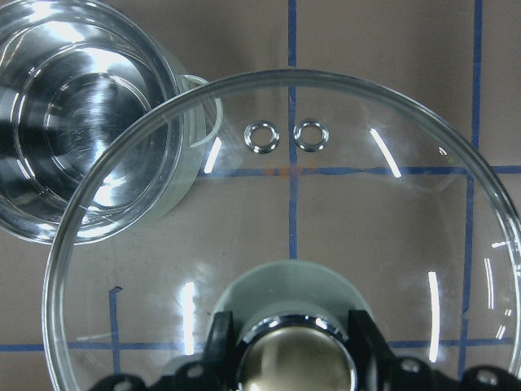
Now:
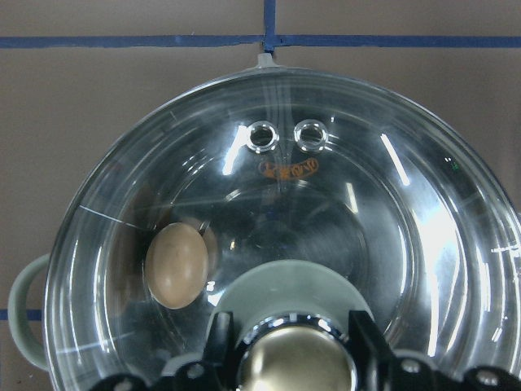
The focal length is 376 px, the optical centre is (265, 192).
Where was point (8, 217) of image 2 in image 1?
out of view
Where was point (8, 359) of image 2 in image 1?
out of view
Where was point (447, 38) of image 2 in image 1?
out of view
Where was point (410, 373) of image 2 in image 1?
on the gripper
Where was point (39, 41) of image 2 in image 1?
out of view
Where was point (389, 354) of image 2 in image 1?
on the gripper
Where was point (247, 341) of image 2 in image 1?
moved
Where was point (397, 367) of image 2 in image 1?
on the gripper
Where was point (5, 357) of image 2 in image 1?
out of view
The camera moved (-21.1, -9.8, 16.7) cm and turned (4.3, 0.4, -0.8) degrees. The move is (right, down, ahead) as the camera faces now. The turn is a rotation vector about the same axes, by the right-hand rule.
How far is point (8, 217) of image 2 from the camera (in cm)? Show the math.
In image 1: out of view, so can't triangulate
Estimated depth ≈ 32.4 cm
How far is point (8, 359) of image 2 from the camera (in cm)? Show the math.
In image 1: out of view, so can't triangulate
Estimated depth ≈ 32.7 cm
